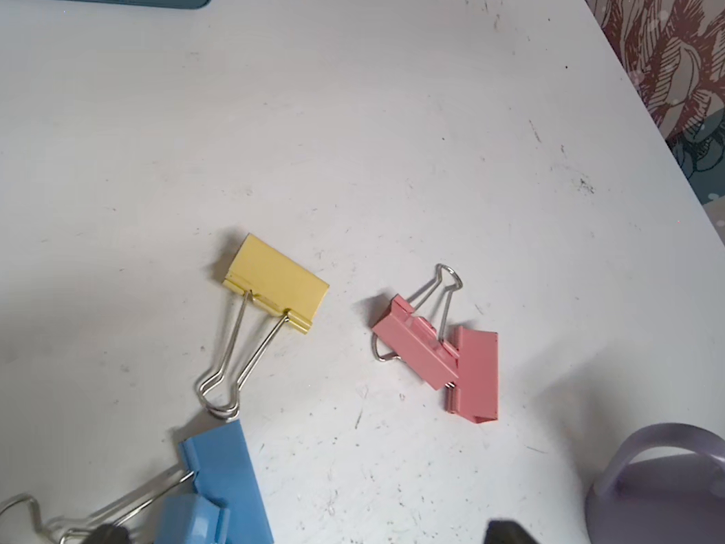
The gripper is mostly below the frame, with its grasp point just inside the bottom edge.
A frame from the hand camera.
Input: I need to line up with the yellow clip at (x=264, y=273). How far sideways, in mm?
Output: left 23mm
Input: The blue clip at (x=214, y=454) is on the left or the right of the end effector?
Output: left
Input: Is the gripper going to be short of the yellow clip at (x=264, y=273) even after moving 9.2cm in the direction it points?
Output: yes
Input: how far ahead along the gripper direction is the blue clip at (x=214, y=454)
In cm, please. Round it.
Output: 9cm
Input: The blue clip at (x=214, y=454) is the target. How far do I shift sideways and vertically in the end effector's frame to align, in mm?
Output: left 42mm and down 69mm
